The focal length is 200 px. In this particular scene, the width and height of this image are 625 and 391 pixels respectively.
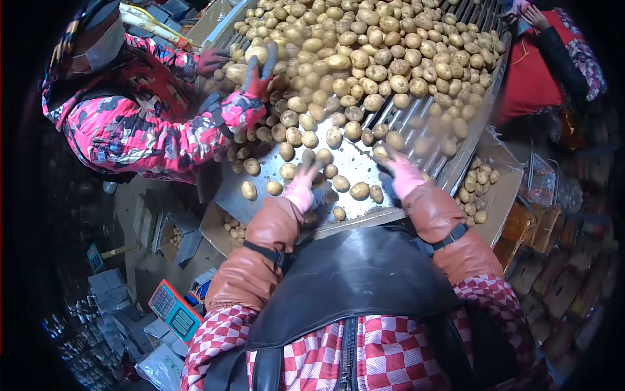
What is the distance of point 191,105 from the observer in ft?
1.708

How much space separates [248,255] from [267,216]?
92 mm

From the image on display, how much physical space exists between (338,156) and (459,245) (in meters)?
0.399

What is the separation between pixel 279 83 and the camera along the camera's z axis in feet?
1.760

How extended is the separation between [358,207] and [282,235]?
0.865 feet

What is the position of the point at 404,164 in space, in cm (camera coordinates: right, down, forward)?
(18.2, -7.4, 43.8)

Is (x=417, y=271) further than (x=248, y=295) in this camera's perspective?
No

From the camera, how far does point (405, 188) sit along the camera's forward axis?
39.9cm

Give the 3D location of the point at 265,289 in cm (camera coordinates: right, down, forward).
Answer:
(-11.0, 17.1, 32.6)

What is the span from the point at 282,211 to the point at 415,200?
27.2 centimetres

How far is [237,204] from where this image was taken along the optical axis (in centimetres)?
64.7

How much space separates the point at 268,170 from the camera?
61.3 cm

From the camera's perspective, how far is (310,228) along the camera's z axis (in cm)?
60.6

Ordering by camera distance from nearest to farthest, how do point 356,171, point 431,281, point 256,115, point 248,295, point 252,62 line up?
point 431,281, point 248,295, point 252,62, point 256,115, point 356,171

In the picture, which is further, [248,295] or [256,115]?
[256,115]

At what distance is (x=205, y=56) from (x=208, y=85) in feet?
0.441

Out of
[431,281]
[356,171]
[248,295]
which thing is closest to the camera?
[431,281]

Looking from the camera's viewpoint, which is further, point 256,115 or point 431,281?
point 256,115

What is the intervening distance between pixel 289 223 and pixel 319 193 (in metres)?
0.110

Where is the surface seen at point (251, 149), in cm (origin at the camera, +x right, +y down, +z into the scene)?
(-24.5, -15.0, 61.5)

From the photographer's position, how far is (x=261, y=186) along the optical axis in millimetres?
625

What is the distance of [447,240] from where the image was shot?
332 millimetres

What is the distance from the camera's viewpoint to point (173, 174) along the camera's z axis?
538mm
